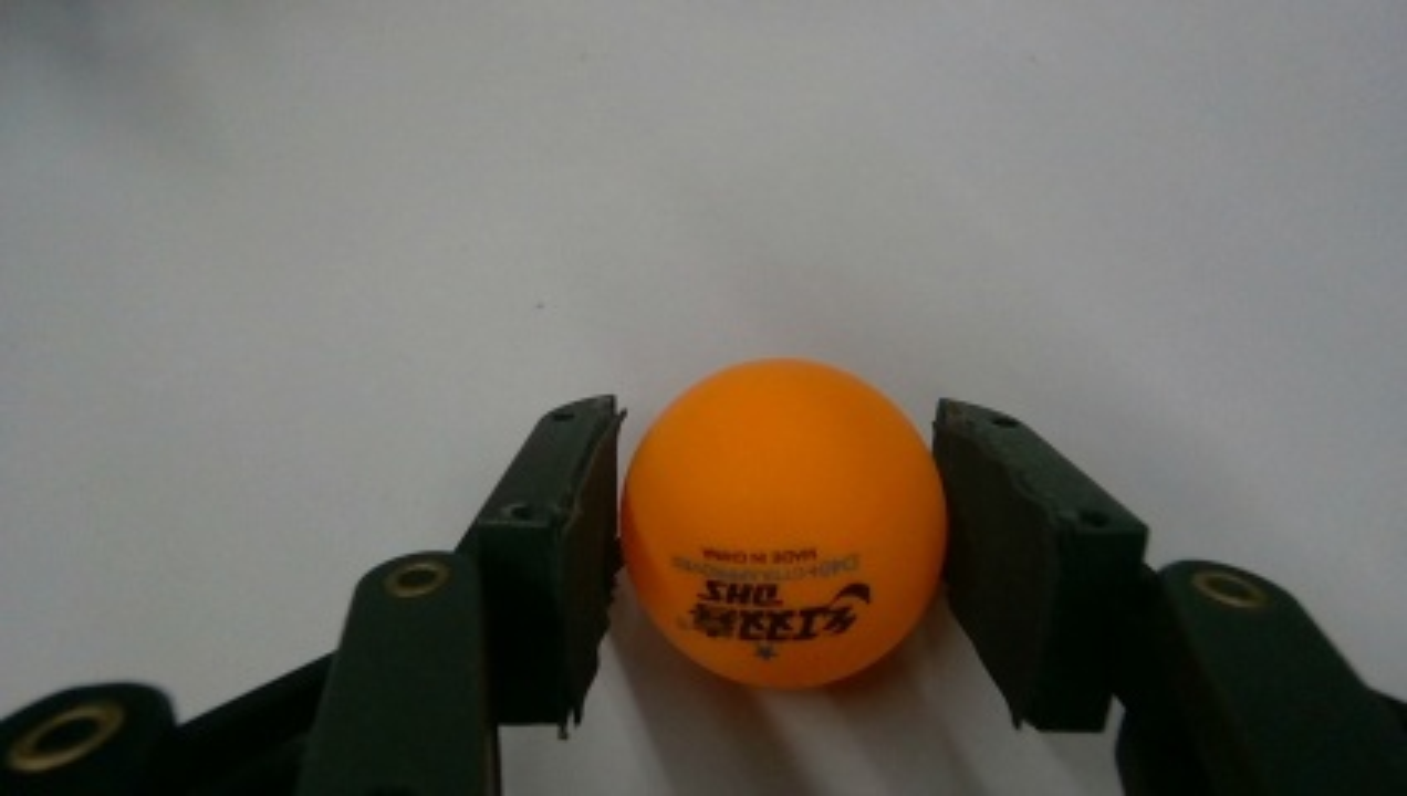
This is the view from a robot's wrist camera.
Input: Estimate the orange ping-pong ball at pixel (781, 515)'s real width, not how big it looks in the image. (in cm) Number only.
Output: 3.3
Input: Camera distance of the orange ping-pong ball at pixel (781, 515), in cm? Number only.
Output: 6.3
